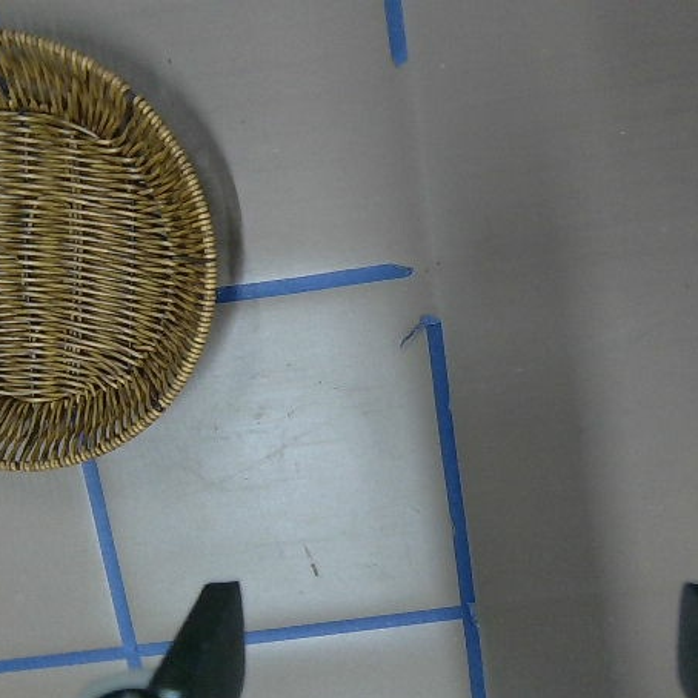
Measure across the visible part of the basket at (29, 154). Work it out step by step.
Actual size ≈ 24.1 cm
Edge pixels: (53, 43), (53, 466)
Apparent size = 466 − 43 = 423 px
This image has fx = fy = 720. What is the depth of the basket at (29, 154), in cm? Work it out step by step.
Depth = focal length × actual size ÷ apparent size = 720 × 24.1 ÷ 423 = 41.0 cm
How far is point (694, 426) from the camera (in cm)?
46.5
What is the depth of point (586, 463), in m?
0.471
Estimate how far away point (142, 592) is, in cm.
49.5
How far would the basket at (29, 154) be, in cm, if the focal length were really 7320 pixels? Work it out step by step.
Depth = focal length × actual size ÷ apparent size = 7320 × 24.1 ÷ 423 = 417.0 cm
